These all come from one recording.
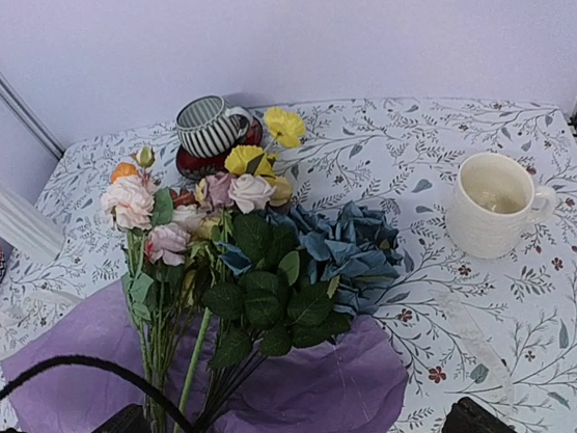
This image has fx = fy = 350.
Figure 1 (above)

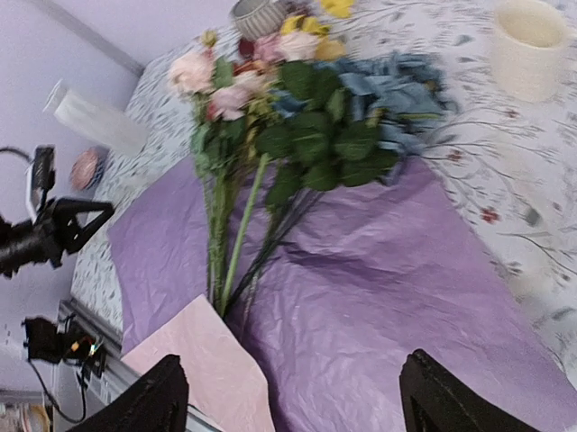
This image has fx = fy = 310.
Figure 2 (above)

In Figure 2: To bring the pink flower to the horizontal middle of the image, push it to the right.
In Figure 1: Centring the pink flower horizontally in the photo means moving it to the right.
